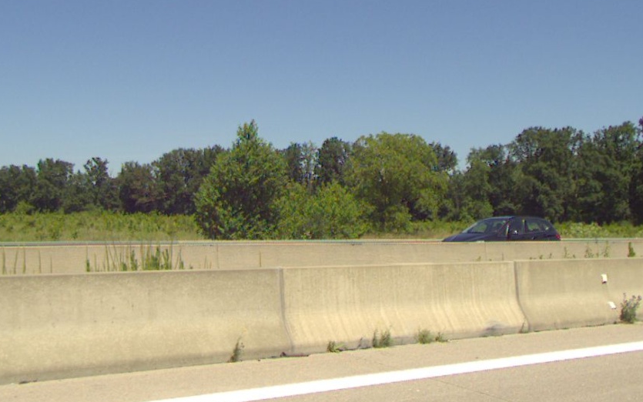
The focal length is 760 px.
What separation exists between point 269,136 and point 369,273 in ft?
90.0

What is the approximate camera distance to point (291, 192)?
127 feet

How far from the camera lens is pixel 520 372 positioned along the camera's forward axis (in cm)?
706

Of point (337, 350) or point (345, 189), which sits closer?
point (337, 350)

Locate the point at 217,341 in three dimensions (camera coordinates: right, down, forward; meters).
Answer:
(-0.98, 1.26, 7.02)

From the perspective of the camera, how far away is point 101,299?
6521 millimetres

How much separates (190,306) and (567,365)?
3.53m

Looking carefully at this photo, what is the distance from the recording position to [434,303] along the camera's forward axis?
897 cm

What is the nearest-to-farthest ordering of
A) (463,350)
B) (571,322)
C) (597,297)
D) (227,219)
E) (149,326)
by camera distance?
(149,326)
(463,350)
(571,322)
(597,297)
(227,219)

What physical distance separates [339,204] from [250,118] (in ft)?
22.8

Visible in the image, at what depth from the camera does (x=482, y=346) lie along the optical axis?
26.8 feet

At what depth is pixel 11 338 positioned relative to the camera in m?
5.99

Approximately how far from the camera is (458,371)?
6.87 metres

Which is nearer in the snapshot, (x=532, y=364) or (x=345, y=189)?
(x=532, y=364)

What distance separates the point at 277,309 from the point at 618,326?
4.61 meters

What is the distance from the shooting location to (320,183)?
1529 inches

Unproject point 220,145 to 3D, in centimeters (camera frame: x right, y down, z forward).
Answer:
(-470, -247, 3469)

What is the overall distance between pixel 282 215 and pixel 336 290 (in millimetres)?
28618

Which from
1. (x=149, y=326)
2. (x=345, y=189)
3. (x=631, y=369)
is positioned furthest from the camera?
(x=345, y=189)

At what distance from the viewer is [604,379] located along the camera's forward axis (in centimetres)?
685

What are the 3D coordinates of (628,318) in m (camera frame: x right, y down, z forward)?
(4.00, 1.49, 10.57)

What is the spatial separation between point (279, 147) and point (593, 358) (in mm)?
28680

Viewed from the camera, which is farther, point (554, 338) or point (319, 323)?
point (554, 338)
